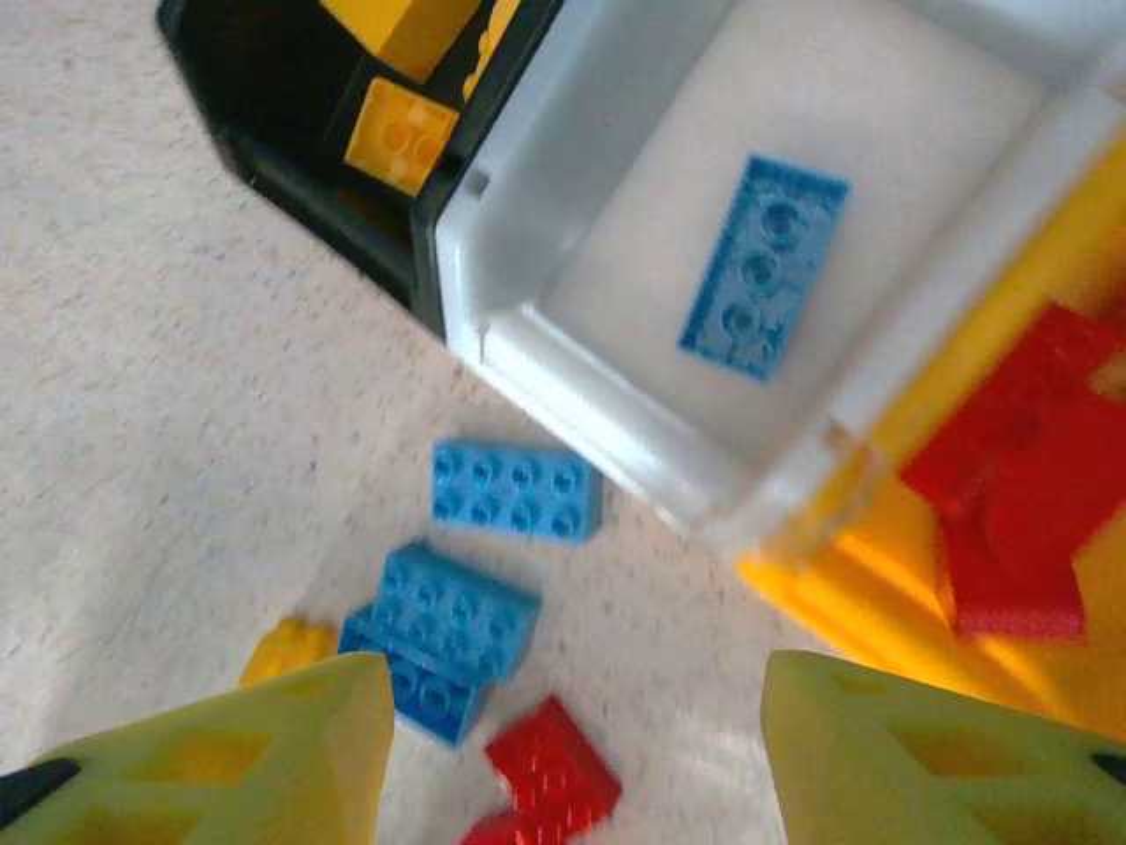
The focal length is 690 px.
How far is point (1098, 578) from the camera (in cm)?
20.9
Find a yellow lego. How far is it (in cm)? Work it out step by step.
Pixel: (400, 132)
Endpoints: (378, 178), (417, 95)
Apparent size = sqrt((417 - 378)^2 + (178 - 95)^2) = 92 px
Real size ≈ 3.2 cm
Depth = focal length * real size / apparent size = 690 * 3.2 / 92 = 24.0 cm
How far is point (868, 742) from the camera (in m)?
0.065
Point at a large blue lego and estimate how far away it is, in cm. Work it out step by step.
Pixel: (780, 224)
Endpoints: (726, 367), (801, 169)
Apparent size = sqrt((801 - 726)^2 + (367 - 169)^2) = 212 px
Real size ≈ 6.3 cm
Depth = focal length * real size / apparent size = 690 * 6.3 / 212 = 20.5 cm
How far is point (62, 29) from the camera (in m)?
0.331
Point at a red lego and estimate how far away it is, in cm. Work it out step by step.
Pixel: (565, 791)
Endpoints: (514, 803), (591, 747)
Apparent size = sqrt((591 - 514)^2 + (803 - 747)^2) = 95 px
Real size ≈ 3.6 cm
Depth = focal length * real size / apparent size = 690 * 3.6 / 95 = 26.1 cm
